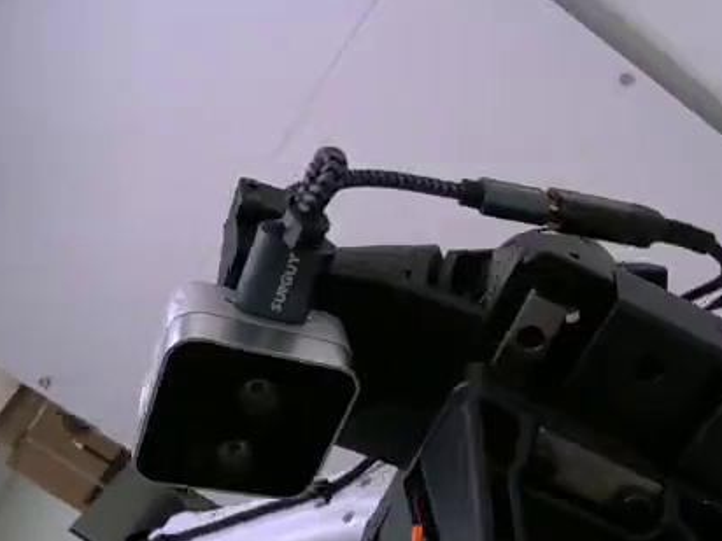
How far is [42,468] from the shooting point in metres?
2.683

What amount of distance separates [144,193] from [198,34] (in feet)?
0.650

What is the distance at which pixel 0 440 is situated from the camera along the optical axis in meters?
2.684

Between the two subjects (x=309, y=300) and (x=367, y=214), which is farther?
(x=367, y=214)

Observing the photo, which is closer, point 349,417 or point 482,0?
point 349,417

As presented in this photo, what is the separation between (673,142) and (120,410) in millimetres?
780

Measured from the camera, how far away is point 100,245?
87.3 cm

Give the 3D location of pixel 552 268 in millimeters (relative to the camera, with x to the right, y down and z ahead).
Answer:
(39, 0, 139)

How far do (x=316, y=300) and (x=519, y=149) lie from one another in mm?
748

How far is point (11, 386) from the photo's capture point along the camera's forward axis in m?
2.664

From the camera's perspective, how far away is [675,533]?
0.406 feet

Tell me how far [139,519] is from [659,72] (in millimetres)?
1413

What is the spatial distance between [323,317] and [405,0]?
764 mm

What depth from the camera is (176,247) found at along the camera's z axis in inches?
34.34

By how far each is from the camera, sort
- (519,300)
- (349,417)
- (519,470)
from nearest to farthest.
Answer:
(519,470), (519,300), (349,417)

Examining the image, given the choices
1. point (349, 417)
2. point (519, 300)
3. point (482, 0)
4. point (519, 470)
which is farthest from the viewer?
point (482, 0)

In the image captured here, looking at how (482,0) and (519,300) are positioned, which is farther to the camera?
(482,0)

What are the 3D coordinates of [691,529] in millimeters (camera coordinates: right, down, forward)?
(66, 52, 128)

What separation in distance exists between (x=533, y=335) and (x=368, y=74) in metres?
0.748

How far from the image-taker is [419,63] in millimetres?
849

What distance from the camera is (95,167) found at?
0.866 m

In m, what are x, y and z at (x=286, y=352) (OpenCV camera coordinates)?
(-0.015, 0.017, 0.142)

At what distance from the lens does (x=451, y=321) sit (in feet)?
0.524
